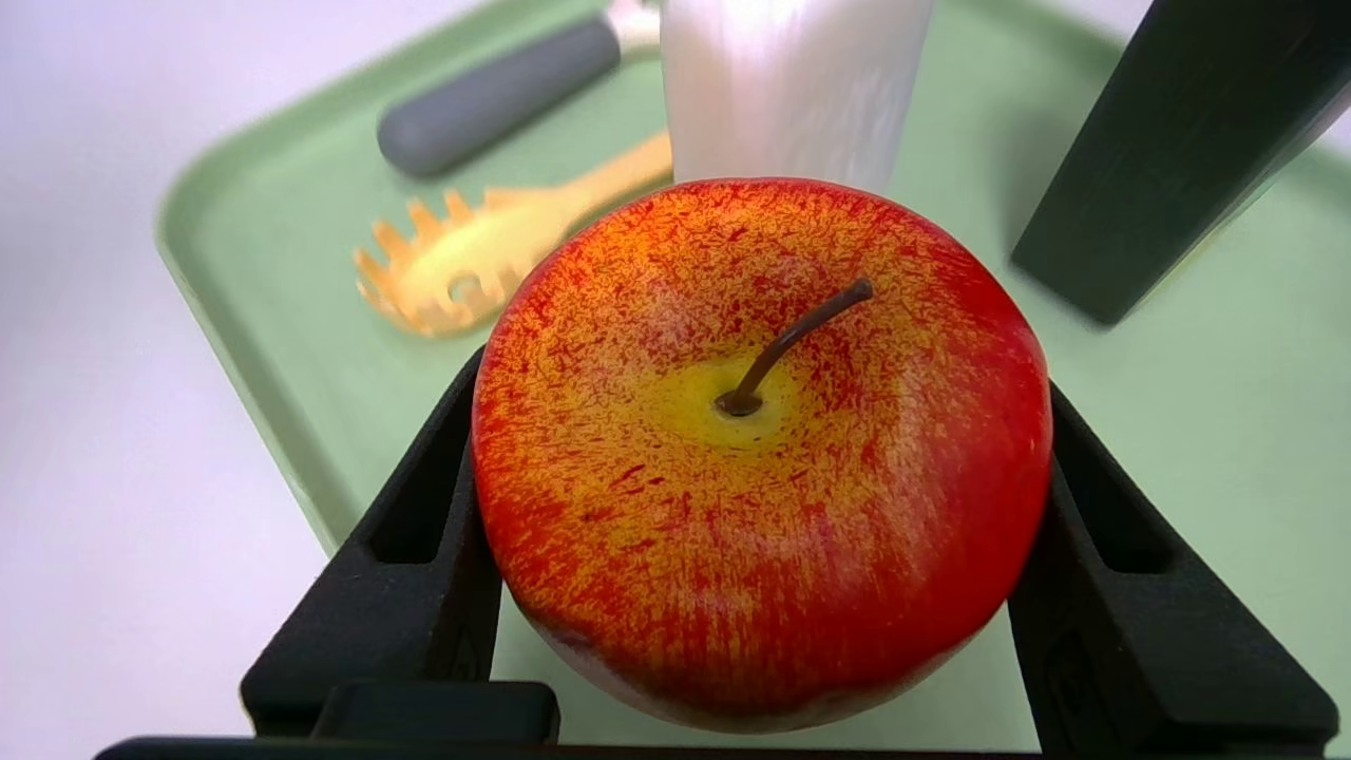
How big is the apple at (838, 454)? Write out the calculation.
Real size ≈ 6.9 cm
Edge pixels: (475, 454), (1048, 454)
Size in the image = 1048 - 475 = 573 px
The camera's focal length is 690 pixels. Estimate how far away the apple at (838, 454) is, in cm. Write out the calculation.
Distance from the camera = focal length * real size / size in the image = 690 * 6.9 / 573 = 8.3 cm
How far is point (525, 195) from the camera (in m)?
0.201
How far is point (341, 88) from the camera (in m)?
0.235
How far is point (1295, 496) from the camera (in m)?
0.162
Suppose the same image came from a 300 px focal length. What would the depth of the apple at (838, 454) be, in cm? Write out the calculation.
Distance from the camera = focal length * real size / size in the image = 300 * 6.9 / 573 = 3.6 cm
